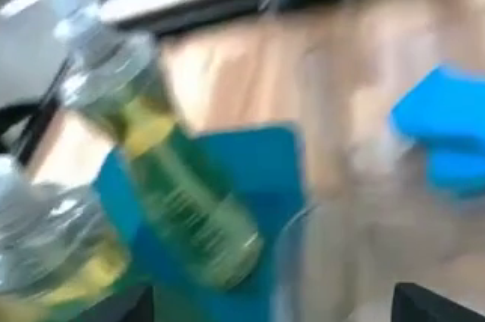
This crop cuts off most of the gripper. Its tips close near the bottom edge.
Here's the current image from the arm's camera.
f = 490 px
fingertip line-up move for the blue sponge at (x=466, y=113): Right by 15.8 centimeters; up by 1.0 centimeters
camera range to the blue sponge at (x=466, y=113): 35.9 centimeters
